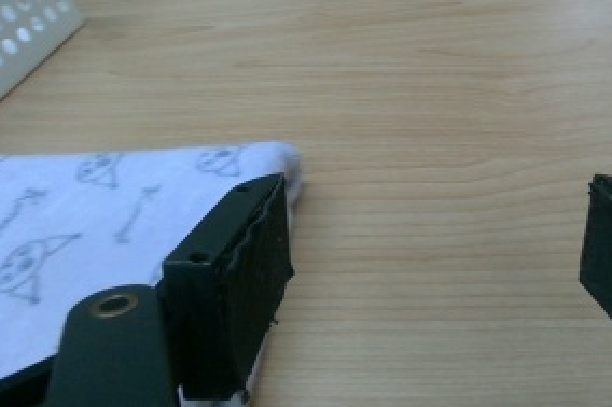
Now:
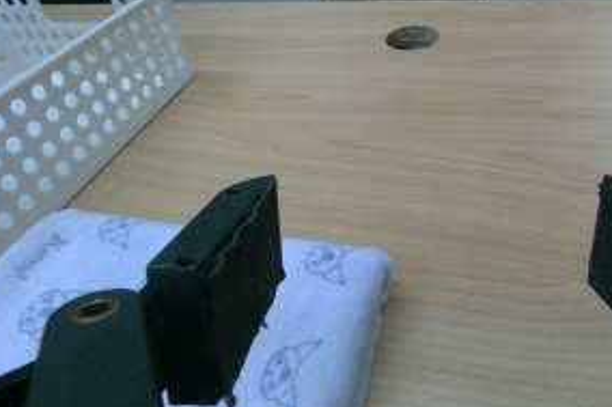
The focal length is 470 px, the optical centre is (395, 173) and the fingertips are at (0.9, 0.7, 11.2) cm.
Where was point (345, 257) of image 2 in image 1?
[242, 152]
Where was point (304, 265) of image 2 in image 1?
[196, 166]
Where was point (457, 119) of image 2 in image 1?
[373, 28]
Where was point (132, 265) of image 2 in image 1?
[0, 198]
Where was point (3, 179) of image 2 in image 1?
out of view
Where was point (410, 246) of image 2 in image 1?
[324, 148]
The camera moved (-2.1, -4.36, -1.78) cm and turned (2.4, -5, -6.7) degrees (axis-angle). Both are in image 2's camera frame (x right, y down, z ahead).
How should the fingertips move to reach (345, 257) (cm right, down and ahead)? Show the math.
In image 1: (242, 152)
Lens distortion: small
With the camera's turn undone = (242, 152) rotated by (-2.4, 5, 6.7) degrees = (289, 157)
Disparity in y = 157 - 257 = -100 px
Pixels from centre = 157 - 173 = -16 px
Depth = (focal length · move down - pixels from centre · move ahead) / disparity = (470 · (-4.36) - (-16) · (-1.78)) / (-100) = (-2049.2 - 28.48) / (-100) = -2077.68 / (-100) = 20.8 cm
Right of the camera = (x - centre x) · depth / focal length = (345 - 395) · 20.8 / 470 = -2.2 cm
Down from the camera = (y - centre y) · depth / focal length = (257 - 173) · 20.8 / 470 = 3.7 cm
From the fingertips = (right, down, depth) - fingertips = (-2.2, 3.7, 20.8) - (0.9, 0.7, 11.2) = (-3.1, 3.0, 9.6) cm
Would the fingertips close on that exact spot? no
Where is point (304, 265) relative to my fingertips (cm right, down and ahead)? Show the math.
In image 1: (196, 166)
Lens distortion: small
With the camera's turn undone = (196, 166) rotated by (-2.4, 5, 6.7) degrees = (244, 165)
Disparity in y = 165 - 265 = -100 px
Pixels from centre = 165 - 173 = -8 px
Depth = (focal length · move down - pixels from centre · move ahead) / disparity = (470 · (-4.36) - (-8) · (-1.78)) / (-100) = (-2049.2 - 14.24) / (-100) = -2063.44 / (-100) = 20.6 cm
Right of the camera = (x - centre x) · depth / focal length = (304 - 395) · 20.6 / 470 = -4.0 cm
Down from the camera = (y - centre y) · depth / focal length = (265 - 173) · 20.6 / 470 = 4.0 cm
From the fingertips = (right, down, depth) - fingertips = (-4.0, 4.0, 20.6) - (0.9, 0.7, 11.2) = (-4.9, 3.3, 9.4) cm
Would the fingertips close on that exact spot? no
